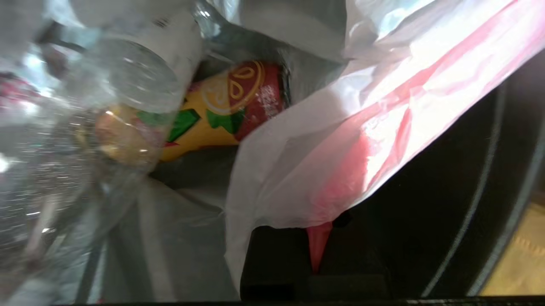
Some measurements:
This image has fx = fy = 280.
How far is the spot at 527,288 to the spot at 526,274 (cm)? 1.7 cm
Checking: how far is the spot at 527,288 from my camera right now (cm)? 31.3 cm
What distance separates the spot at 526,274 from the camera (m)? 0.311 m
